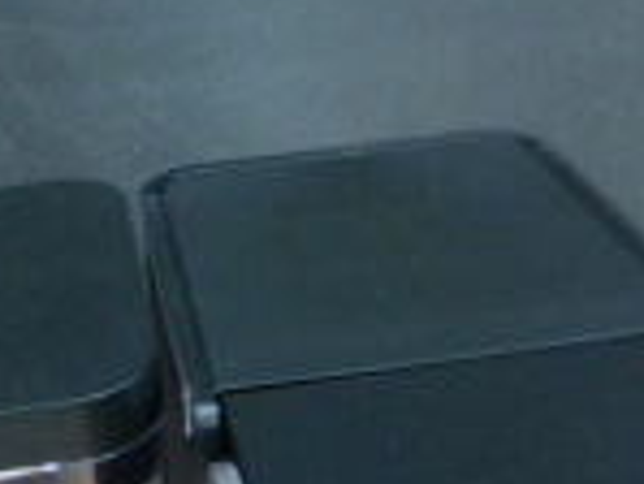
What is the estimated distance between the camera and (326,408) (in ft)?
0.864

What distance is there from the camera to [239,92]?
476 millimetres

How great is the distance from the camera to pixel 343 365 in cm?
27.8

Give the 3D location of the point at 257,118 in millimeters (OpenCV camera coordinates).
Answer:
(-24, -45, 483)

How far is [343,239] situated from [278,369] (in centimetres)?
6.4

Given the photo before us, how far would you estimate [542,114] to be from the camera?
19.99 inches

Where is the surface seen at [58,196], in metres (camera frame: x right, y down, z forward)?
(-0.073, -0.013, 0.361)

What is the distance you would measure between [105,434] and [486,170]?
0.143 metres

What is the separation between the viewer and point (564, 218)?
0.341 meters

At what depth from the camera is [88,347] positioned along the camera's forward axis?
11.35 inches

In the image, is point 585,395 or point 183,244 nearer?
point 585,395

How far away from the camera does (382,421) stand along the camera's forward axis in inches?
10.18

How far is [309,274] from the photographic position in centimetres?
31.6

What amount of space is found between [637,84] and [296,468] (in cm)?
29.6

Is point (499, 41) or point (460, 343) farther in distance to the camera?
point (499, 41)

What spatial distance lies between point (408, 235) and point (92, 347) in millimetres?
89

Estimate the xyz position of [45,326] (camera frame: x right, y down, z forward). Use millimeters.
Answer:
(-63, 19, 298)

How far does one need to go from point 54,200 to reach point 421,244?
0.103m

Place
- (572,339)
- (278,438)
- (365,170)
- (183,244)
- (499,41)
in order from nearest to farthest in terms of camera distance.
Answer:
(278,438)
(572,339)
(183,244)
(365,170)
(499,41)

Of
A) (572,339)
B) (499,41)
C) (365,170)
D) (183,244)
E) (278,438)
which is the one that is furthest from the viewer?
(499,41)

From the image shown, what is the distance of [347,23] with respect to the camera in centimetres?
47.3

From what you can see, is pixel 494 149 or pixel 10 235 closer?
pixel 10 235

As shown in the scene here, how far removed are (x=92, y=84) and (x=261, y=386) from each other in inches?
8.75
